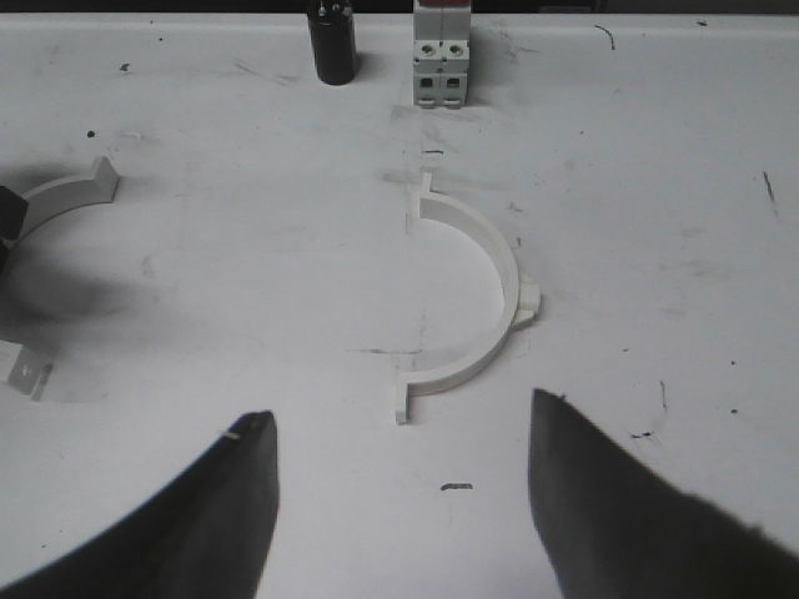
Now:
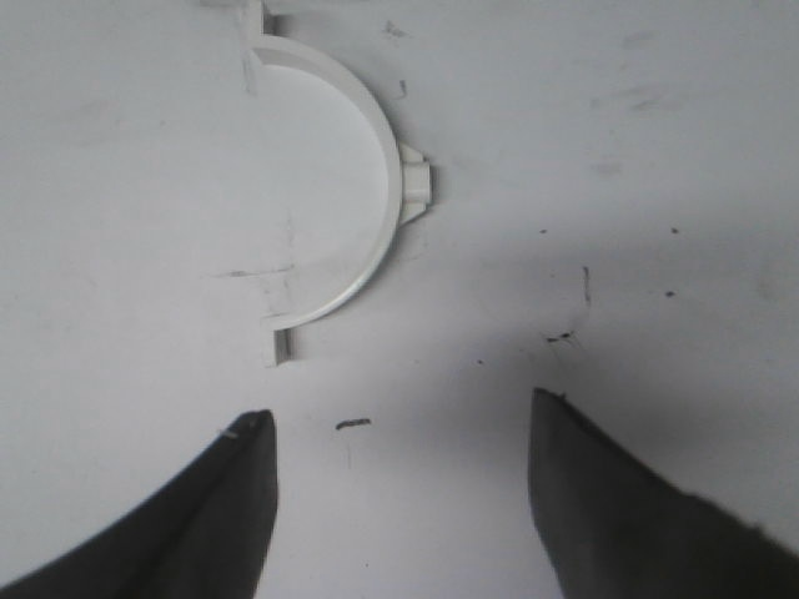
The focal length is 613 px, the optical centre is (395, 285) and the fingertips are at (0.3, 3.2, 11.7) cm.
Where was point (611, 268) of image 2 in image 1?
[682, 385]
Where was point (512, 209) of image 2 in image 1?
[600, 331]
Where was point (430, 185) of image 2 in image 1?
[539, 300]
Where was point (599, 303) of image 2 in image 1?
[675, 411]
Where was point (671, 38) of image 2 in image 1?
[717, 234]
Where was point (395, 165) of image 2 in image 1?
[514, 283]
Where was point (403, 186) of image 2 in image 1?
[519, 297]
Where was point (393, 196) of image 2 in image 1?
[508, 308]
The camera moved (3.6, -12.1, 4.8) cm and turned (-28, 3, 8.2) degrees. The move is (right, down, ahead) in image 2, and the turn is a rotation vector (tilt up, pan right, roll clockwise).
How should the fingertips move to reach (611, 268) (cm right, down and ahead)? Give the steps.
Match in image 1: (682, 385)
Lens distortion: small
Corrected for the turn = (682, 385) rotated by (28, -3, -8.2) degrees = (648, 37)
Parallax in y = 37 - 268 = -231 px
Pixels from centre = 37 - 285 = -248 px
Depth = (focal length × move down - pixels from centre × move ahead) / parallax = (613 × (-12.1) - (-248) × 4.8) / (-231) = (-7417.3 - (-1190.4)) / (-231) = -6226.9 / (-231) = 27.0 cm
Right of the camera = (x - centre x) × depth / focal length = (611 - 395) × 27.0 / 613 = 9.5 cm
Down from the camera = (y - centre y) × depth / focal length = (268 - 285) × 27.0 / 613 = -0.7 cm
Offset = (right, down, depth) - fingertips = (9.5, -0.7, 27.0) - (0.3, 3.2, 11.7) = (9.2, -3.9, 15.3) cm
Is that point where the fingertips would close? no
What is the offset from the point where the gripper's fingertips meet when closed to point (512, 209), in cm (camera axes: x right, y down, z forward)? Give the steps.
Match in image 1: (600, 331)
Lens distortion: small
Corrected for the turn = (600, 331) rotated by (28, -3, -8.2) degrees = (565, -13)
Parallax in y = -13 - 209 = -222 px
Pixels from centre = -13 - 285 = -298 px
Depth = (focal length × move down - pixels from centre × move ahead) / parallax = (613 × (-12.1) - (-298) × 4.8) / (-222) = (-7417.3 - (-1430.4)) / (-222) = -5986.9 / (-222) = 27.0 cm
Right of the camera = (x - centre x) × depth / focal length = (512 - 395) × 27.0 / 613 = 5.2 cm
Down from the camera = (y - centre y) × depth / focal length = (209 - 285) × 27.0 / 613 = -3.3 cm
Offset = (right, down, depth) - fingertips = (5.2, -3.3, 27.0) - (0.3, 3.2, 11.7) = (4.9, -6.5, 15.3) cm
Is that point where the fingertips would close? no
